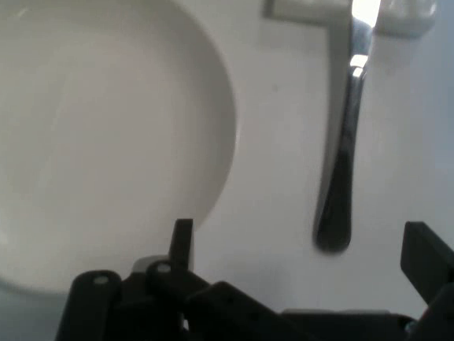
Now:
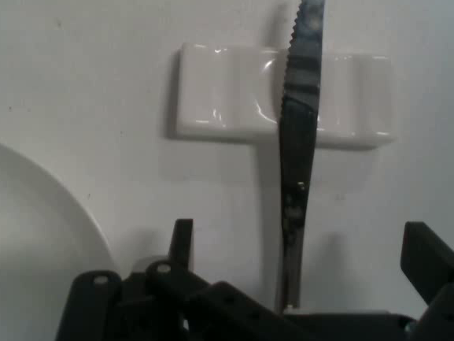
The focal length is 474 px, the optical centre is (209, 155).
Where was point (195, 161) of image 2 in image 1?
[284, 35]
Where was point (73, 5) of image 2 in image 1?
out of view
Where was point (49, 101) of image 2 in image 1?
out of view
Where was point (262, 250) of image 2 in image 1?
[331, 103]
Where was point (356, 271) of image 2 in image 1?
[402, 124]
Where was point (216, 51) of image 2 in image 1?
out of view
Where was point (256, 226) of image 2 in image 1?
[328, 85]
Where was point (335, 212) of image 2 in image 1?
[388, 80]
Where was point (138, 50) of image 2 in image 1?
out of view
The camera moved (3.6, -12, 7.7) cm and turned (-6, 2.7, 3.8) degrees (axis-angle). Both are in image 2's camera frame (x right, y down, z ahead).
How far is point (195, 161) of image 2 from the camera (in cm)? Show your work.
Same point in image 1: (284, 35)
Lens distortion: small
With the camera's turn undone = (284, 35) rotated by (6, -2.7, -3.8) degrees = (253, -23)
Parallax in y = -23 − 161 = -184 px
Pixels from centre = -23 − 155 = -178 px
Depth = (focal length × move down − pixels from centre × move ahead) / parallax = (474 × (-12) − (-178) × 7.7) / (-184) = (-5688 − (-1370.6)) / (-184) = -4317.4 / (-184) = 23.5 cm
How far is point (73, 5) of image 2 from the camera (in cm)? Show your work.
Same point in image 1: out of view, so can't triangulate
Depth by eye ≈ 23.5 cm
